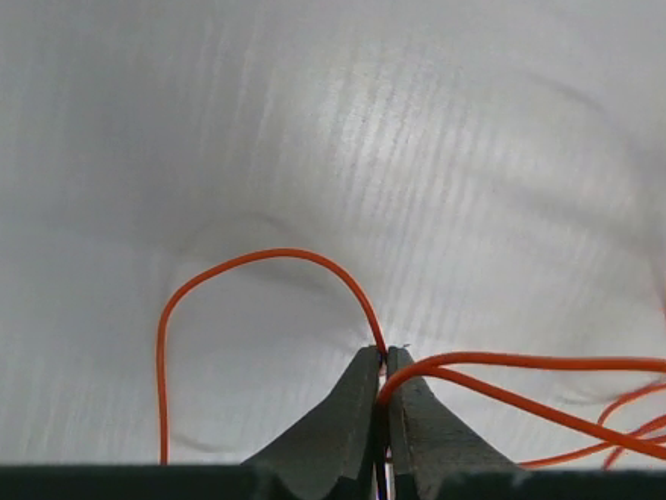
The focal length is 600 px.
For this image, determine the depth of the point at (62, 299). approximately 15.0cm
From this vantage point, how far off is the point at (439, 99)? approximately 14.9cm
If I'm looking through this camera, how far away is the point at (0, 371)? approximately 15.2cm
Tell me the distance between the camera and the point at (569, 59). approximately 15.1cm
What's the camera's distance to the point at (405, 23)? approximately 14.3cm
